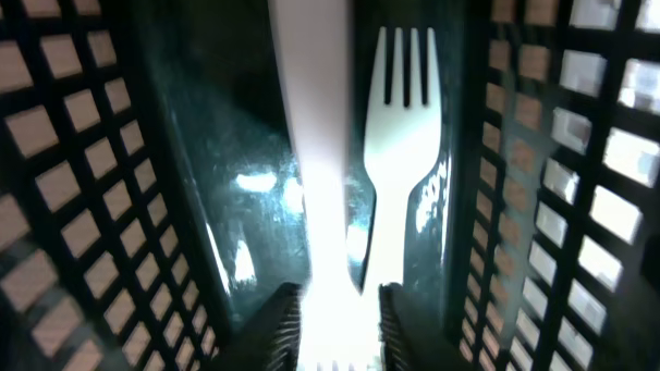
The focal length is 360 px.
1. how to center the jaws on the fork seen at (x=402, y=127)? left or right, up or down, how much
right: 25mm / up: 33mm
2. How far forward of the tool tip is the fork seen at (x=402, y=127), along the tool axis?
about 47mm
